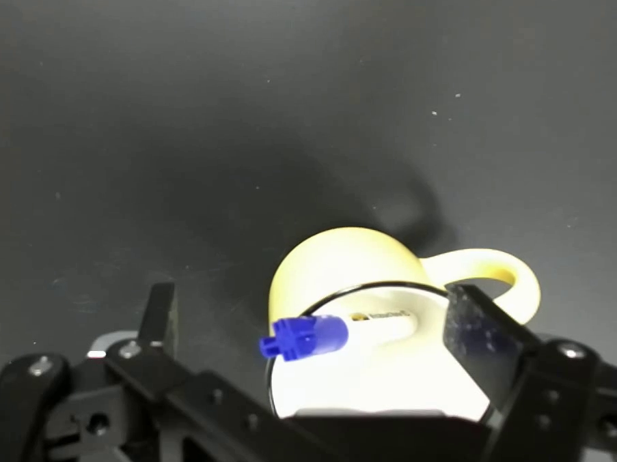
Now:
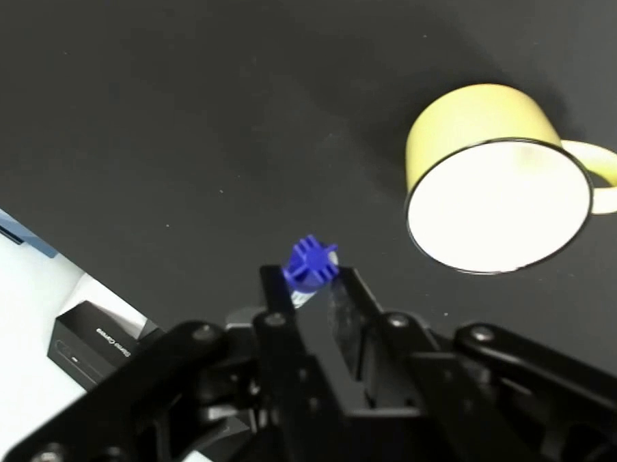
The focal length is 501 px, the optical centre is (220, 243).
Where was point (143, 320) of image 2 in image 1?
out of view
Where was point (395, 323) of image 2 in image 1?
on the gripper
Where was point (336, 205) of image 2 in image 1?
hidden
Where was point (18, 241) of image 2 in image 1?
out of view
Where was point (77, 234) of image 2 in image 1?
out of view
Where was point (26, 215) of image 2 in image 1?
out of view
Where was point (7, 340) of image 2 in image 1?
out of view
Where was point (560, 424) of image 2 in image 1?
on the gripper
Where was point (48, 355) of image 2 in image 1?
out of view
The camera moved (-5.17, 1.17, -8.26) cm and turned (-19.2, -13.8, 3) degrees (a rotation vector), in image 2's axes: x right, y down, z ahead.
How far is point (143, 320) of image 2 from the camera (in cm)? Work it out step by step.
Match in image 1: out of view, so can't triangulate
Estimated depth ≈ 91.6 cm
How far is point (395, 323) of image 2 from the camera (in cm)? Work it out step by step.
Match in image 1: it moves with the camera, so can't triangulate
Estimated depth ≈ 12.6 cm
